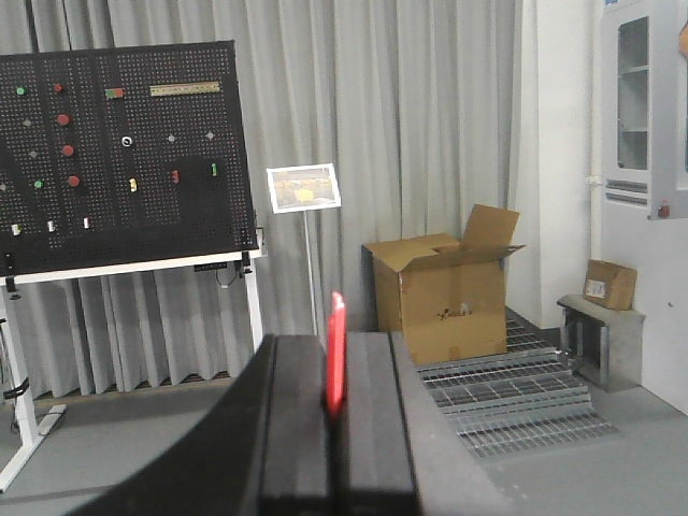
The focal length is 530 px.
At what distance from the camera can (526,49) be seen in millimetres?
2691

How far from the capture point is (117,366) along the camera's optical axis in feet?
8.824

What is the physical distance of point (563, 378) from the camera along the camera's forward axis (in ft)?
7.513

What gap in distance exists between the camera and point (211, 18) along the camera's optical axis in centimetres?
251.1

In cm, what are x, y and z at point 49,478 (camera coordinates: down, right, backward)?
(94.4, -109.2, -207.4)

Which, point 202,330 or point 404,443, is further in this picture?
point 202,330

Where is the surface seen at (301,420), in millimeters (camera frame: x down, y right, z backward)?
(29, -5, -83)

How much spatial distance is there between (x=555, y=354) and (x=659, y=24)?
142.3 cm

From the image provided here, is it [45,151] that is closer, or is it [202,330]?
[45,151]

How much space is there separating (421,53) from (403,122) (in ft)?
1.139

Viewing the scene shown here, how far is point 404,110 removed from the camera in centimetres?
272.8

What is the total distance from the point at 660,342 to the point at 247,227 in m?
1.833

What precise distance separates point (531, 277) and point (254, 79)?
5.912 ft

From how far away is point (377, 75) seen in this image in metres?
2.676

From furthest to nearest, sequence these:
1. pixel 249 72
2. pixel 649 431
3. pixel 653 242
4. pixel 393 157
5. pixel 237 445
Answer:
pixel 393 157 → pixel 249 72 → pixel 653 242 → pixel 649 431 → pixel 237 445

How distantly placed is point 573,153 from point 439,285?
1106 millimetres

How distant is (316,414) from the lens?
0.085 m

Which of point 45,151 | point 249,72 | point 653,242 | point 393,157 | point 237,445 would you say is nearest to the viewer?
point 237,445

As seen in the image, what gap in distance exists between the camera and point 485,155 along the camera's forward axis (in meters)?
2.771

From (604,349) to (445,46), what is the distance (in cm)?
162.7

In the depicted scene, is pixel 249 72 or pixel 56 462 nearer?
pixel 56 462

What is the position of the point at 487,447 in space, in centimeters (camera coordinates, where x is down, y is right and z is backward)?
(82.0, 60.6, -206.7)

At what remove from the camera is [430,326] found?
2315mm
